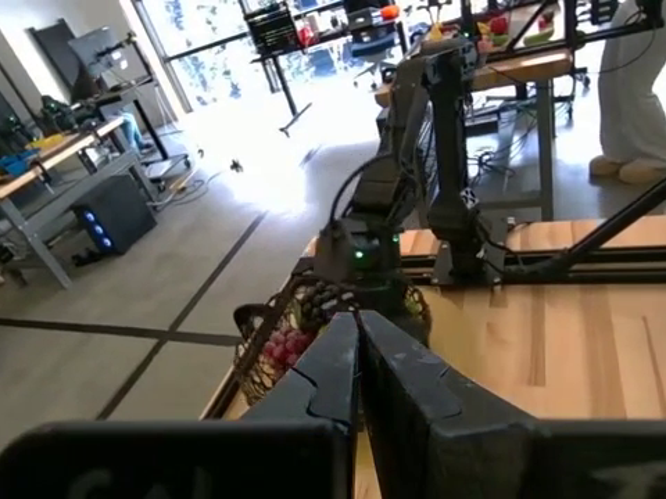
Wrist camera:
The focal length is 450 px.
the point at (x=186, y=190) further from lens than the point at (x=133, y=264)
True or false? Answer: true
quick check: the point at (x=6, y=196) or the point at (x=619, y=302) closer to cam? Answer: point at (x=619, y=302)
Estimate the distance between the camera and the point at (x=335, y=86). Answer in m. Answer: 5.12
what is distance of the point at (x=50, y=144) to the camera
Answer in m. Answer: 3.31
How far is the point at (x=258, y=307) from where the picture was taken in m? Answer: 0.91
